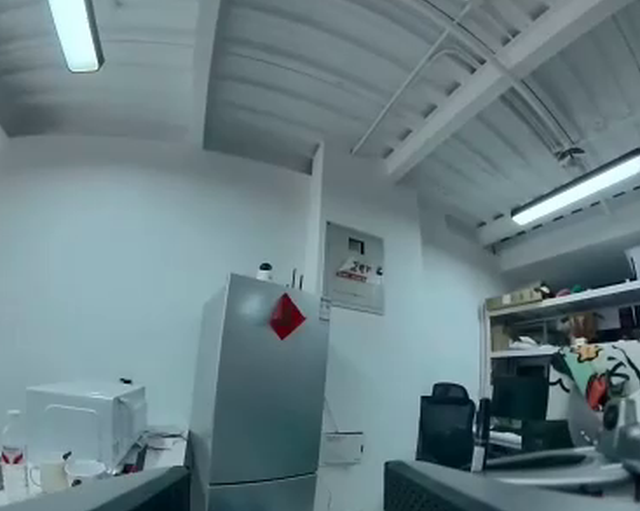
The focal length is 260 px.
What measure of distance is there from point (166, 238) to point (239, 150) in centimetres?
91.7

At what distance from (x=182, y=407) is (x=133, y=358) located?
39.2 cm

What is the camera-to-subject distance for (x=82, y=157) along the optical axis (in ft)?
4.74

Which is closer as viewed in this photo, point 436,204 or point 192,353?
point 192,353

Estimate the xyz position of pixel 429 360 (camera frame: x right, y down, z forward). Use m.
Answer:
(0.938, 0.822, 2.013)

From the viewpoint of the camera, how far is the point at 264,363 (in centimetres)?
92.6

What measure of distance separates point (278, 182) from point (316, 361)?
1.39 m

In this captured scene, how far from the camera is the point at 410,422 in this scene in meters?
1.51

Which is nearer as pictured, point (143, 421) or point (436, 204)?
point (143, 421)

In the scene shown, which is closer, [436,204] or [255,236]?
[255,236]

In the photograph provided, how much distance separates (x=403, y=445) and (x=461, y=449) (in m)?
0.53

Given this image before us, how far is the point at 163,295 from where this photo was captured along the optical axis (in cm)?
134.2

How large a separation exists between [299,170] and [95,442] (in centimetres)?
212.5

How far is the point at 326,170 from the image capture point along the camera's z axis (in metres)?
1.95

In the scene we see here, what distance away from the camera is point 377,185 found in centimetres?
211.2

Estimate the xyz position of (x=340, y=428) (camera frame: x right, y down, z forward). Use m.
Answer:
(0.147, 0.979, 1.298)

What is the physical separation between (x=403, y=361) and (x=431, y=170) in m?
1.61

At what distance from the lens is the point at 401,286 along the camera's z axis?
6.088 feet

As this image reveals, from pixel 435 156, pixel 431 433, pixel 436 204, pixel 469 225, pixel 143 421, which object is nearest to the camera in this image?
pixel 143 421

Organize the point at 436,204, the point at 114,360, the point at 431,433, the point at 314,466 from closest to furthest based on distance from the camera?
the point at 314,466, the point at 114,360, the point at 431,433, the point at 436,204

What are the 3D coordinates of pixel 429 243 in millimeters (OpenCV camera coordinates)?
(1022, -142, 2470)

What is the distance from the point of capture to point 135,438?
2.130 feet

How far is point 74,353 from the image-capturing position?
3.299ft
